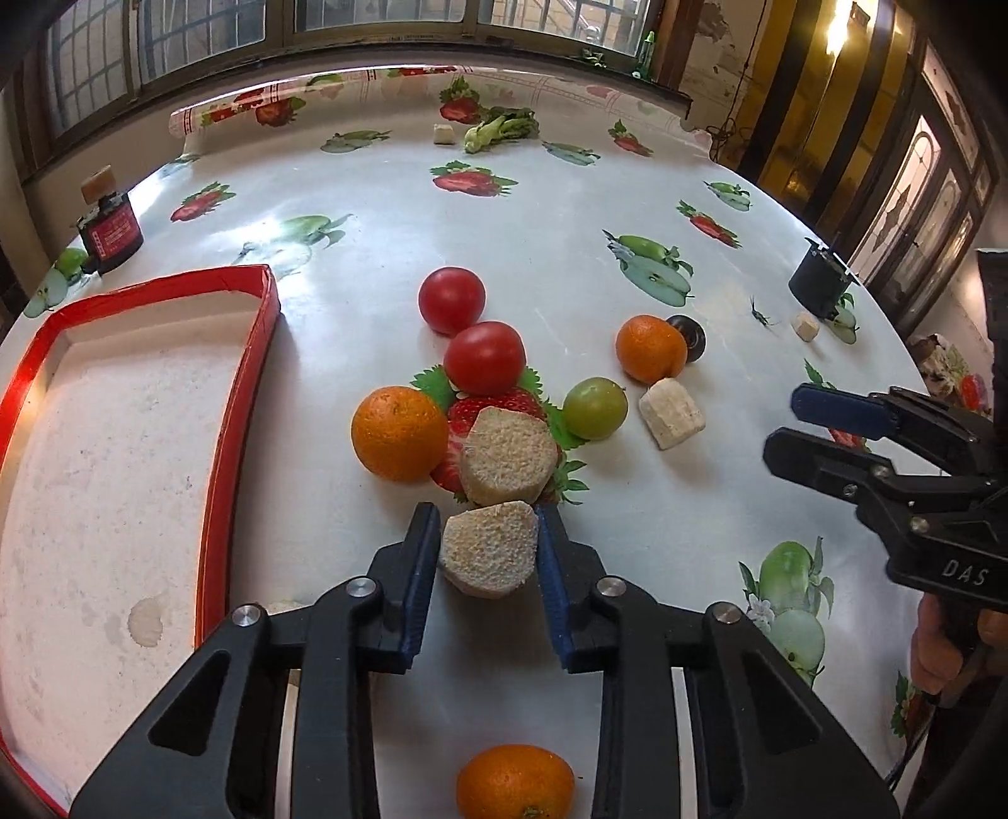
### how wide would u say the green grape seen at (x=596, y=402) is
Probably around 2.6 centimeters.

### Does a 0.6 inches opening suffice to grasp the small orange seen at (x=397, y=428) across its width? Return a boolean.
false

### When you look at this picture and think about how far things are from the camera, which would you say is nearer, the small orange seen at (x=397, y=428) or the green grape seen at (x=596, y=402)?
The small orange, I think.

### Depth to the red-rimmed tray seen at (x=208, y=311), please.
About 17.3 centimeters.

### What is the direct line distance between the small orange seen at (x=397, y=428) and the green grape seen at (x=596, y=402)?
Estimated: 7.9 centimeters.

